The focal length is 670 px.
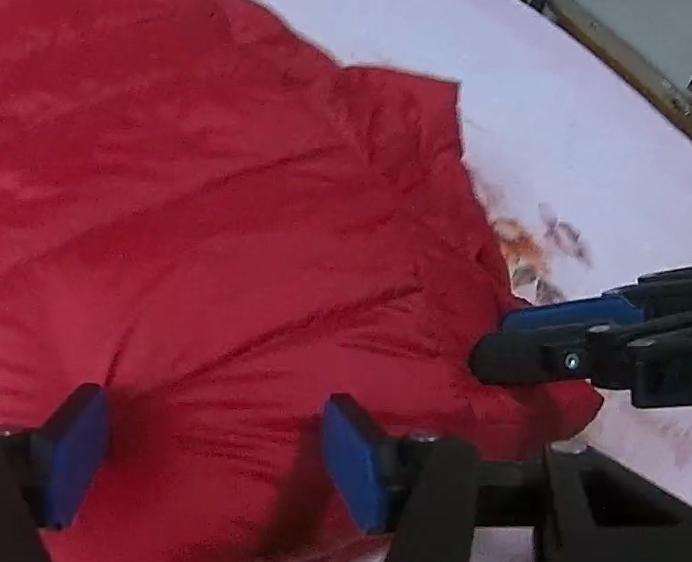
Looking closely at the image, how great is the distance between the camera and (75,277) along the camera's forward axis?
6.24 inches

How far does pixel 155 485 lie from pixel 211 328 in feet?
0.13

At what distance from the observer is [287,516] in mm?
148

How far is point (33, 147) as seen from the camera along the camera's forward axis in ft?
0.61

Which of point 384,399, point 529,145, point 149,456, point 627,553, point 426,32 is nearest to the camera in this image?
point 627,553

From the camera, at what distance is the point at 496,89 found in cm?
56.6

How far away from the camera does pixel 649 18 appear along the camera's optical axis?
186.2 cm

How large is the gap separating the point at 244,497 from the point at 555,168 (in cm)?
42.1

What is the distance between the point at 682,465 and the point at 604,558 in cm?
28.8

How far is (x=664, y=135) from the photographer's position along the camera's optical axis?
782 mm

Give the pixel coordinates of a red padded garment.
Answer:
(165, 199)

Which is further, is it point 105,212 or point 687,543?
point 105,212

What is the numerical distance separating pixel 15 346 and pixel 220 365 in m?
0.05

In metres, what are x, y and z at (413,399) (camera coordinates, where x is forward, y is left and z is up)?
(0.176, -0.018, -0.031)

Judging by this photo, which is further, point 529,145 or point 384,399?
point 529,145

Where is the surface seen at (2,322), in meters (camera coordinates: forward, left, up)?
(0.149, 0.084, -0.011)

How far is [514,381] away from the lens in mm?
222

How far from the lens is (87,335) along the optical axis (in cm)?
15.2
